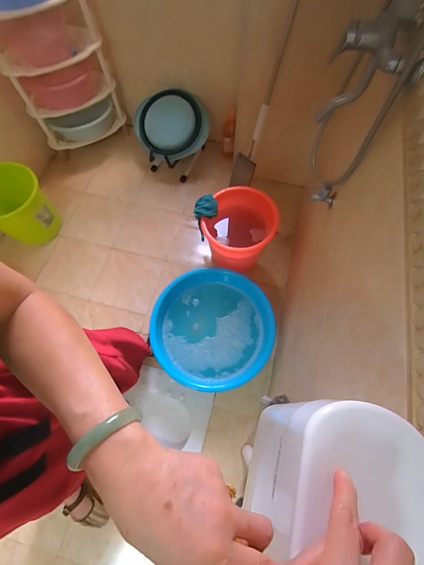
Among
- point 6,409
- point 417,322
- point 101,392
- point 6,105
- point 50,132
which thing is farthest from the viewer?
point 50,132

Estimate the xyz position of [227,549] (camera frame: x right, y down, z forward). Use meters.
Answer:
(0.011, 0.185, 0.187)

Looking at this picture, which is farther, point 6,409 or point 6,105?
point 6,105

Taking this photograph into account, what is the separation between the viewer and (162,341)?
112.3 centimetres

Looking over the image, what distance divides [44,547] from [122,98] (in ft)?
6.91

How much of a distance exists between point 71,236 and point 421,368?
1596mm

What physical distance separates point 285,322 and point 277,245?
0.50 metres

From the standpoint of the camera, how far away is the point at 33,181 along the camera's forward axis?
1.23m

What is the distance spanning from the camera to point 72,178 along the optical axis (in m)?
1.58

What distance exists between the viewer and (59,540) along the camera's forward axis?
95.2 centimetres

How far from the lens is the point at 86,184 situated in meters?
1.59

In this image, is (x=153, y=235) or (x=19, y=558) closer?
(x=19, y=558)

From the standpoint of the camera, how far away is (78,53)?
1232 mm

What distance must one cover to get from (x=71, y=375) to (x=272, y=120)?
131.5 centimetres

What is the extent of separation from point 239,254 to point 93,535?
115.6 cm

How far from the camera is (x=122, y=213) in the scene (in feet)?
5.03

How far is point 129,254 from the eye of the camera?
54.40 inches

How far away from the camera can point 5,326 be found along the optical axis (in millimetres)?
265

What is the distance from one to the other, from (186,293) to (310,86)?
948 mm

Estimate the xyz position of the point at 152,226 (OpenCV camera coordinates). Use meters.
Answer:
(-0.334, -0.312, 1.507)

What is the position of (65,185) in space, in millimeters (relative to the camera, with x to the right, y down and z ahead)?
(-861, -570, 1592)

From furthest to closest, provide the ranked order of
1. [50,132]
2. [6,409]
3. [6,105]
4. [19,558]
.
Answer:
[50,132] > [6,105] > [19,558] > [6,409]
